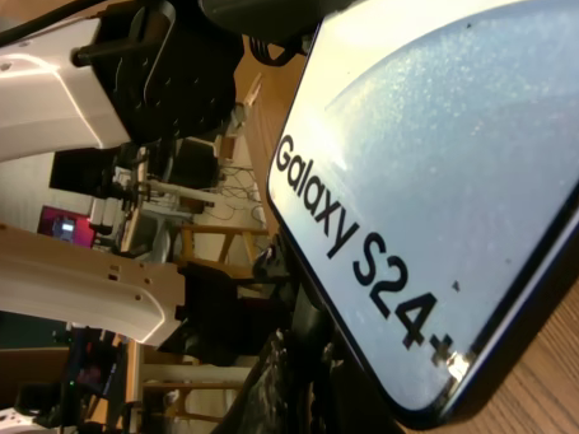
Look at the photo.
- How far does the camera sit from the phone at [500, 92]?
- 45 mm
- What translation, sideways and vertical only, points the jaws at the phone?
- right: 20 mm and up: 63 mm
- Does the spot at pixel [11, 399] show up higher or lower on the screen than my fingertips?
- lower
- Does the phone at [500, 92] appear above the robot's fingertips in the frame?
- yes
